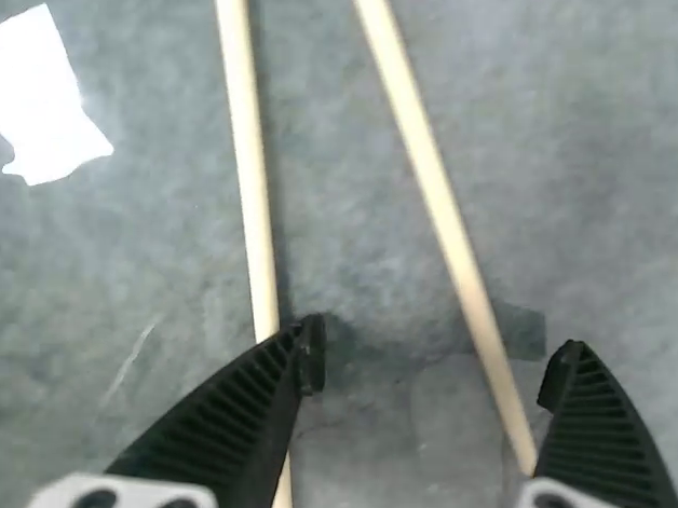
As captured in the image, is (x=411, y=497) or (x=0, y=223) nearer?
(x=0, y=223)

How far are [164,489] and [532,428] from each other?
0.089 metres

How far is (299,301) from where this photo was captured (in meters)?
0.112

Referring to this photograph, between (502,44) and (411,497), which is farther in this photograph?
(411,497)

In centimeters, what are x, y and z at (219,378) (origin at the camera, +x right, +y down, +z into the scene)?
(-2.4, 2.5, 9.8)

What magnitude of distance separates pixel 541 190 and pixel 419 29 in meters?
0.043

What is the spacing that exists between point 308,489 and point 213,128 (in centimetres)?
9.0

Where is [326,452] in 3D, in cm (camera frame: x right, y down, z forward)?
(-0.3, 5.0, 12.2)

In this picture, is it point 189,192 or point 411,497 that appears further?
point 411,497

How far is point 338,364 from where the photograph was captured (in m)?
0.116

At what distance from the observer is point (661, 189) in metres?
0.107

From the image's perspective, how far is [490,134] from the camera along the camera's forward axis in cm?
10.3

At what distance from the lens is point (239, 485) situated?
0.079 meters

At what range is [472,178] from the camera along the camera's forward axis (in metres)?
0.105

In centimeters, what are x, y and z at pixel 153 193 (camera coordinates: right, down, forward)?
(-3.9, -1.3, 10.4)

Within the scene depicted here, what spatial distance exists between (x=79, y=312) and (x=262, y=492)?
56 mm

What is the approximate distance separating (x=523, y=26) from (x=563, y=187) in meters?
0.034

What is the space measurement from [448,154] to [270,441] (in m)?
0.069

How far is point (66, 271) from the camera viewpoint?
0.107m

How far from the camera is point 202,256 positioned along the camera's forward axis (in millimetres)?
108

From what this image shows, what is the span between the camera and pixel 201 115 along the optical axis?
0.100 metres
